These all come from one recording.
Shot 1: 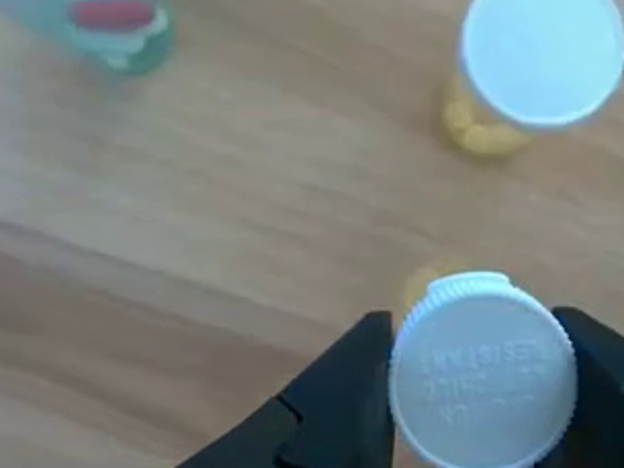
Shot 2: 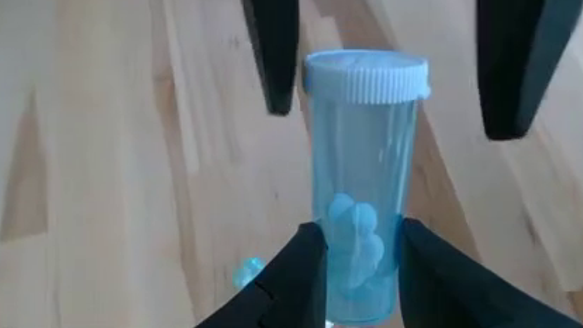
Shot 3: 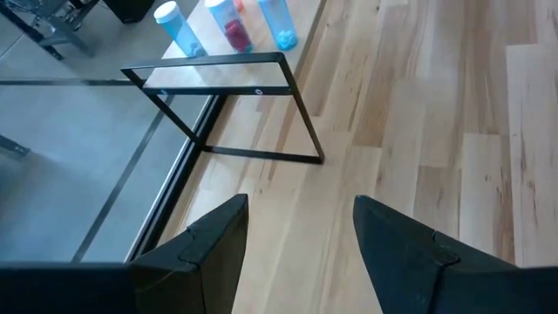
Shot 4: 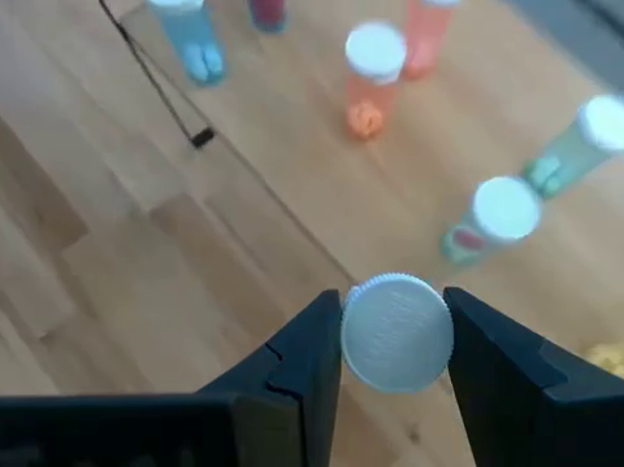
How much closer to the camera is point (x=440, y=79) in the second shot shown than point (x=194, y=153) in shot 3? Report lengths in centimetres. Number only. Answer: 10.2
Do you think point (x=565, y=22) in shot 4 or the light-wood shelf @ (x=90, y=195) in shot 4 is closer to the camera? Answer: light-wood shelf @ (x=90, y=195) in shot 4
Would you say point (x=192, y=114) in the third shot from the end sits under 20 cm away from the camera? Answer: no
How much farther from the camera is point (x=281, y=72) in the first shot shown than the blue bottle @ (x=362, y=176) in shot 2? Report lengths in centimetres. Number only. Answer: 7.0
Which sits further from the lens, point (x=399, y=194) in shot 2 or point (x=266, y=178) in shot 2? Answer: point (x=266, y=178) in shot 2
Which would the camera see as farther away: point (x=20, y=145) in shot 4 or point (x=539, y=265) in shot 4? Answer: point (x=20, y=145) in shot 4
